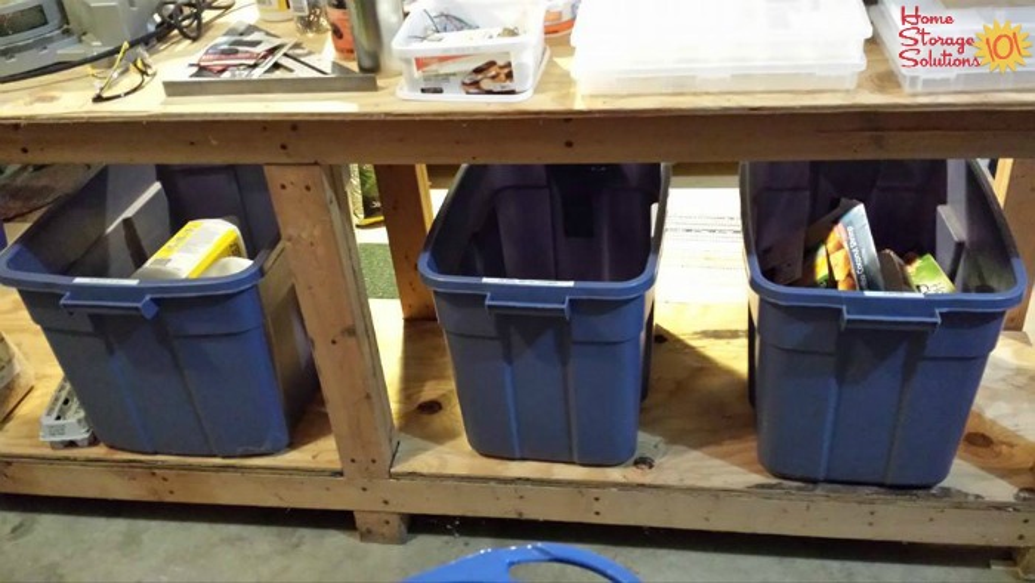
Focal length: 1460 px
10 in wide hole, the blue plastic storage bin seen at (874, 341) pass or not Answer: no
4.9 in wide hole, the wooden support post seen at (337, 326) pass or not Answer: yes
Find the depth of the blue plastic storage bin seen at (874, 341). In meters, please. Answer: Roughly 2.143 m from the viewpoint.
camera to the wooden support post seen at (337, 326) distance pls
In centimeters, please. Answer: I'd estimate 227.8 cm.
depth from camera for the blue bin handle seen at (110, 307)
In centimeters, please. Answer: It's about 226.7 cm away.
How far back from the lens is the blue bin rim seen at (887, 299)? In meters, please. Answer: About 2.084 m.
